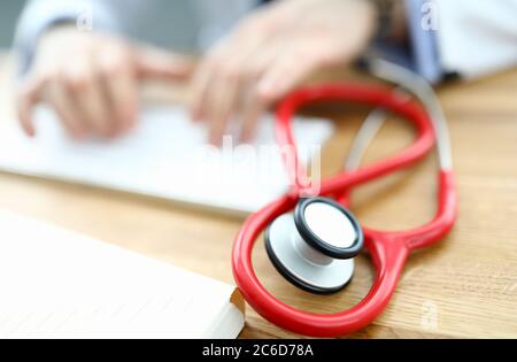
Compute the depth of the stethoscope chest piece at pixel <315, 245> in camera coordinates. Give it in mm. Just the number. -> 370
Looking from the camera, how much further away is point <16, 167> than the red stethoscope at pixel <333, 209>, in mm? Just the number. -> 110
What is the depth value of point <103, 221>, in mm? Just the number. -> 455
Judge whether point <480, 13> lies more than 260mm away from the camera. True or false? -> True
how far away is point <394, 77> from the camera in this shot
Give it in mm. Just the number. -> 592
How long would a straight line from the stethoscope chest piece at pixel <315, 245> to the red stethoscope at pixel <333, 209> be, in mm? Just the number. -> 35
